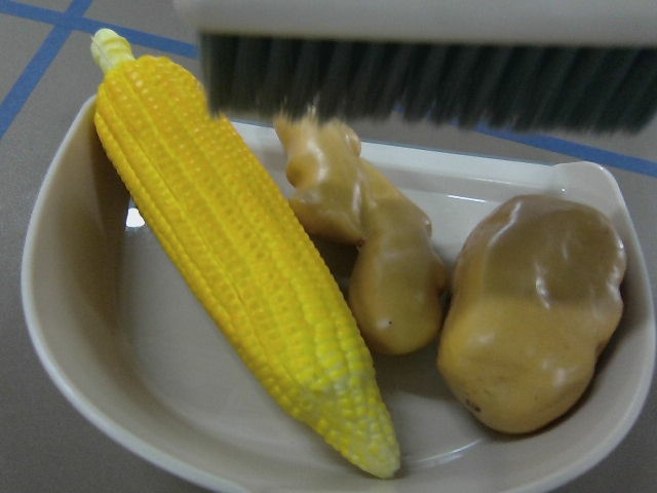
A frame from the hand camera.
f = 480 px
What's the camera's distance to point column 462, row 43, in cm? Approx. 8.5 cm
What's the camera's distance to point column 414, row 30, in cm? Approx. 8.0 cm
What's the camera's distance to point column 469, row 62, in cm? Approx. 9.1 cm
What's the camera's distance to point column 36, row 69, in cm? Approx. 24.4 cm
What's the camera's distance to point column 314, row 351, in cm? Approx. 15.7 cm
What's the camera's distance to point column 561, row 98, in cm? Approx. 9.5 cm
Depth estimate for point column 455, row 173, please. Give it in cm. Approx. 24.1 cm
